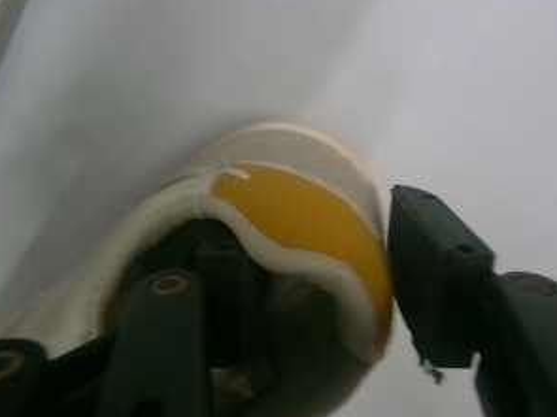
Prompt: At what distance from the camera does the point at (189, 125) appear? No need to be exact.
Response: The point at (189, 125) sits about 5 inches away.

Prompt: The small shoe seen at (295, 214) or the point at (261, 108): which one is farther away from the camera?
Response: The point at (261, 108) is further away.

Prompt: Compute the depth of the point at (463, 314) in camera coordinates. No need to be exact.
Response: 3 inches.

Prompt: What's the depth of the point at (136, 248) in this frame? No need to be exact.
Response: Its depth is about 4 inches.

Prompt: Which one is closer to the lens, the point at (187, 204) or the point at (150, 302), in this image?
Response: Should be the point at (150, 302).

Prompt: Estimate how far from the lens the point at (155, 104) is. No need to be exact.
Response: 5 inches or so.

